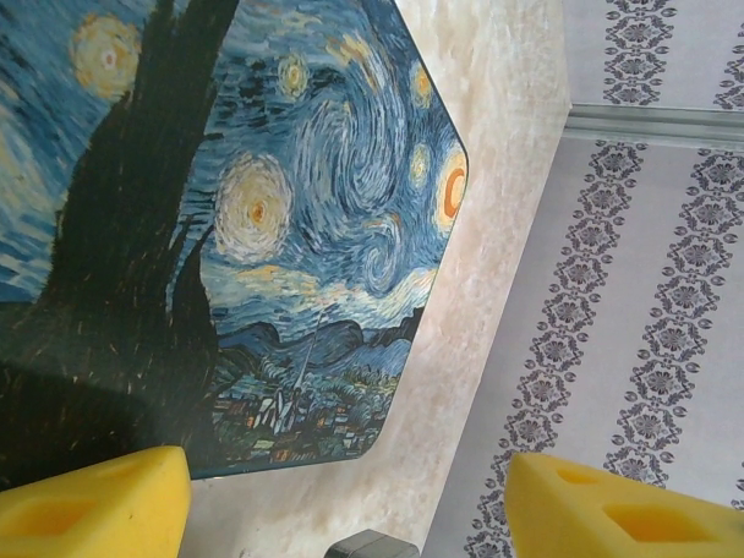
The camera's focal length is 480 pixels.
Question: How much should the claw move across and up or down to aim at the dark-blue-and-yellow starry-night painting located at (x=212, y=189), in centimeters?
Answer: 2.6 to the left and 5.0 up

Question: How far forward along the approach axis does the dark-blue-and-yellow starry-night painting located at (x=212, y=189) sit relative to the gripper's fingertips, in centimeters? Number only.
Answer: 2.1

